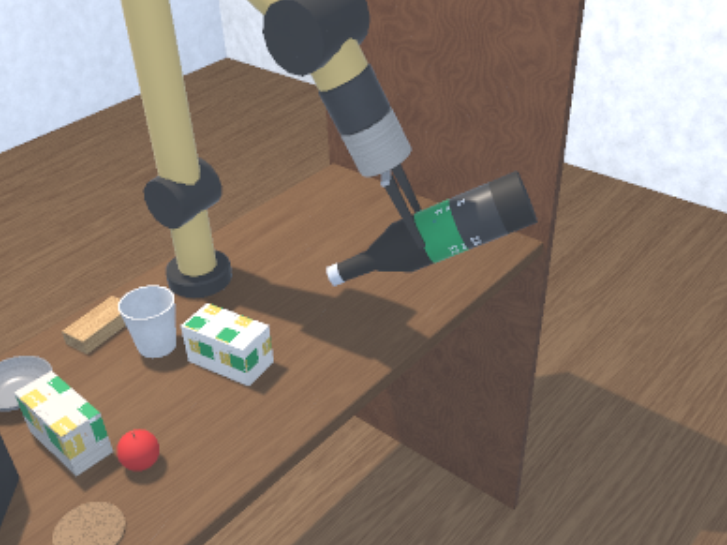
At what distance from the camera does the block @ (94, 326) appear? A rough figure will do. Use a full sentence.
The block @ (94, 326) has a depth from the camera of 1.4 metres.

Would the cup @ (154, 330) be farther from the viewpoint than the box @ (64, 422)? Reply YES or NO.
YES

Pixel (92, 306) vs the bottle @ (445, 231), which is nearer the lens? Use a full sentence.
Measured from the camera, the closer of pixel (92, 306) and the bottle @ (445, 231) is the bottle @ (445, 231).

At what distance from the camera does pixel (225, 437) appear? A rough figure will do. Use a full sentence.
The estimated depth of pixel (225, 437) from the camera is 1.2 metres.

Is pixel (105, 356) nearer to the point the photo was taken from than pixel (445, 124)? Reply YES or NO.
YES

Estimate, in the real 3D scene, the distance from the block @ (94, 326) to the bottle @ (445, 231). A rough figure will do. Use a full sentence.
From the block @ (94, 326) to the bottle @ (445, 231) it is 0.6 metres.

